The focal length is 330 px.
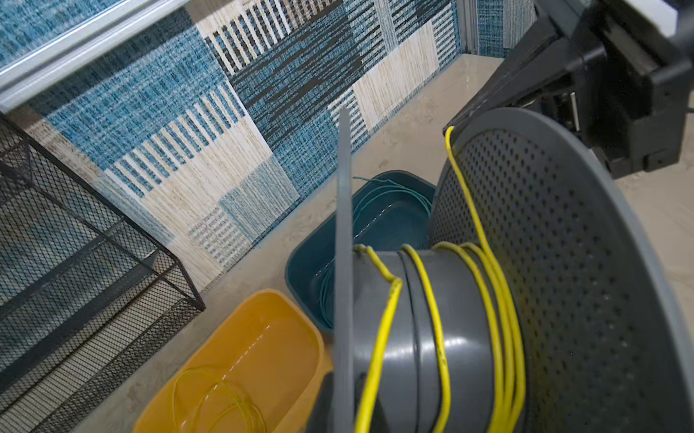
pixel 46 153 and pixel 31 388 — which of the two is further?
pixel 31 388

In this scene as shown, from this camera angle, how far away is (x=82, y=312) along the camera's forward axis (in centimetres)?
47.9

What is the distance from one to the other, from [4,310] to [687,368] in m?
0.617

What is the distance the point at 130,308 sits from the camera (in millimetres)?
529

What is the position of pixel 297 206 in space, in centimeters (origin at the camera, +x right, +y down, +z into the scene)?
(-10.5, -2.2, 68.8)

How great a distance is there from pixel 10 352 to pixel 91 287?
0.119 meters

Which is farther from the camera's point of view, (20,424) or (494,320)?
(20,424)

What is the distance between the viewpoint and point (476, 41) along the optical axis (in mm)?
801

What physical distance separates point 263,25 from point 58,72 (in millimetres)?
278

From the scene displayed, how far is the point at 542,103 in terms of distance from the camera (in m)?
0.181

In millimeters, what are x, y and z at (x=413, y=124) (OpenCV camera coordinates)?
(141, -185, 690)

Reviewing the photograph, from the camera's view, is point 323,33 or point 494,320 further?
point 323,33

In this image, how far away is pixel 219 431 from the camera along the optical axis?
1.426ft

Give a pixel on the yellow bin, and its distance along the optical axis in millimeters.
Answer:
(256, 327), 488 millimeters

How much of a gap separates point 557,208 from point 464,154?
0.251ft

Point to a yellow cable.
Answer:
[439, 327]

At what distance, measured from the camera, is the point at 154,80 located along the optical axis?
1.476 feet

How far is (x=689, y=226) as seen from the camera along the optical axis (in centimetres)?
38.9

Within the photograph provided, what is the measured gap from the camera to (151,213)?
0.518 meters
